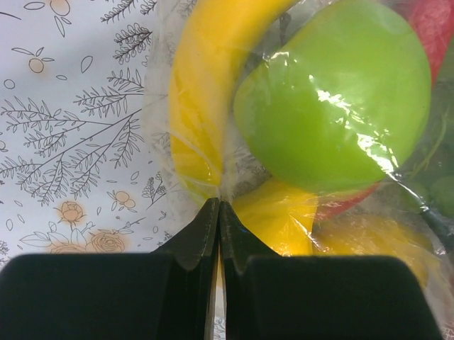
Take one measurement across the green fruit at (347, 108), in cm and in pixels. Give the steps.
Physical size ≈ 7.2 cm
Edge pixels: (289, 42), (398, 165)
Size in pixels = √((398 - 289)² + (165 - 42)²) = 164 px
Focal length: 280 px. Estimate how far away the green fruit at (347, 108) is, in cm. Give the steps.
Depth = focal length × physical size / size in pixels = 280 × 7.2 / 164 = 12.3 cm
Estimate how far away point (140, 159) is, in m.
0.188
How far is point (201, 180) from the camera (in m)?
0.154
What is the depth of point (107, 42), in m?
0.152
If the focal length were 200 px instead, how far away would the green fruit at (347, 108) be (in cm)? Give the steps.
Depth = focal length × physical size / size in pixels = 200 × 7.2 / 164 = 8.8 cm
